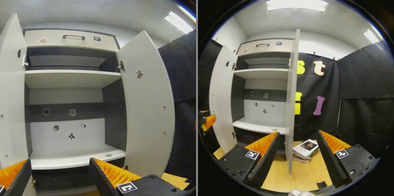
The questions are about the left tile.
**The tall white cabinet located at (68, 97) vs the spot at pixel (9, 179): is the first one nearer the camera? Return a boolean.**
False

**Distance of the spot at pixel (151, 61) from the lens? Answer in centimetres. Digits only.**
39.7

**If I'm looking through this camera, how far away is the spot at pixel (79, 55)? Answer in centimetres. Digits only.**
59.7

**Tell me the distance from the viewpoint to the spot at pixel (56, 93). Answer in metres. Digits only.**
0.685

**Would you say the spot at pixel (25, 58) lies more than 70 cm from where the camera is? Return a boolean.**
False

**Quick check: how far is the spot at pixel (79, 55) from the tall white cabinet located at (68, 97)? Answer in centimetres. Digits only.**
29.8

